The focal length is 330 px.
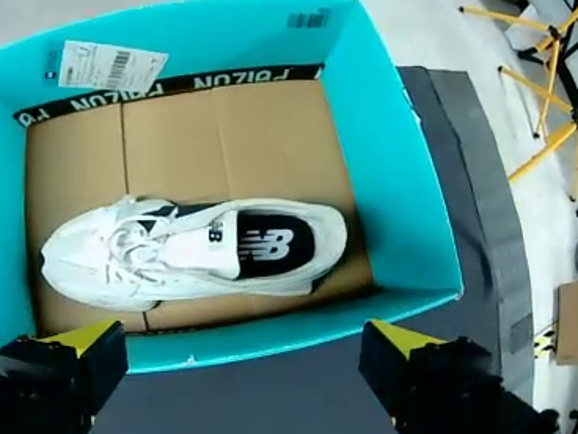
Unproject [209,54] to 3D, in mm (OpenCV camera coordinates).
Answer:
(-79, -170, 307)

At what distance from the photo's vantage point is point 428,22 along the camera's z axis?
1.576 m

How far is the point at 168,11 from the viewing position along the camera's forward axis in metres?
0.231

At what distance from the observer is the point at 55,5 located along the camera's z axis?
3.847 feet

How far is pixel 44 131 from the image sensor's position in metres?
0.318

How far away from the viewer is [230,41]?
0.968 feet

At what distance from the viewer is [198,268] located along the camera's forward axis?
0.766 feet

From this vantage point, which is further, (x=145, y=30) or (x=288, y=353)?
(x=288, y=353)

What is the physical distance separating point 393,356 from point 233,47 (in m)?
0.317

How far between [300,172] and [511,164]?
158.0 cm

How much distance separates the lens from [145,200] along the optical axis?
0.335 m

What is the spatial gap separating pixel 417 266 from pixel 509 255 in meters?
0.275

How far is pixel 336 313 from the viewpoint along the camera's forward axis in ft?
0.907

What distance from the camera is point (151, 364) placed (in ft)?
0.571

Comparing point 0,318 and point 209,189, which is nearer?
point 0,318

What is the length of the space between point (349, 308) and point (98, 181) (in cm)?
29.7

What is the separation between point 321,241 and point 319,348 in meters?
0.134

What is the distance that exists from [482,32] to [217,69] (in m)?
2.220

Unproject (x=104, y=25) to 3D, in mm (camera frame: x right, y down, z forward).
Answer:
(-156, -168, 219)

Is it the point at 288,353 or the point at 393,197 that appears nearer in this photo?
the point at 393,197

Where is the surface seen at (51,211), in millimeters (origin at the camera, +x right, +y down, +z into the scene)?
(-269, -4, 306)
